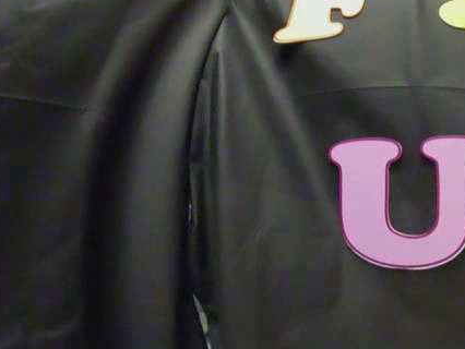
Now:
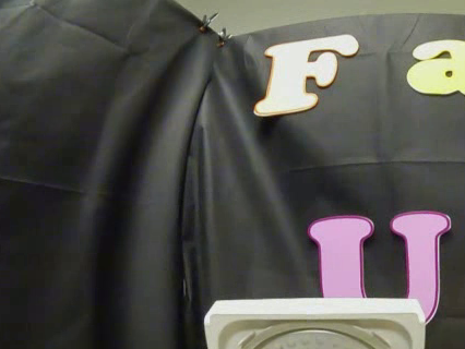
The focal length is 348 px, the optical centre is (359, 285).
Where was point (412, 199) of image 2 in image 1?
[444, 124]
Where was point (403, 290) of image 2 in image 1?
[432, 217]
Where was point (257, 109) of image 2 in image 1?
[277, 37]
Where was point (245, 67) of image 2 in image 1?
[264, 1]
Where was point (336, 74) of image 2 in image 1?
[363, 7]
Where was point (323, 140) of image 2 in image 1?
[349, 64]
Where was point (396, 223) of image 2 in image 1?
[427, 146]
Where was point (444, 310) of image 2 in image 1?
out of view
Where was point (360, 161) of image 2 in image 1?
[389, 85]
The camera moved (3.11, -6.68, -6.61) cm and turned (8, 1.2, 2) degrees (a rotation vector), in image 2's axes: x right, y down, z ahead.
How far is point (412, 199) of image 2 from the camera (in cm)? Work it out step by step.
Same point in image 1: (444, 124)
Lens distortion: too large to triangulate
Depth by eye ≈ 72.2 cm
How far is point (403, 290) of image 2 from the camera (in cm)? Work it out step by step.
Same point in image 1: (432, 217)
Lens distortion: too large to triangulate
Depth by eye ≈ 74.4 cm
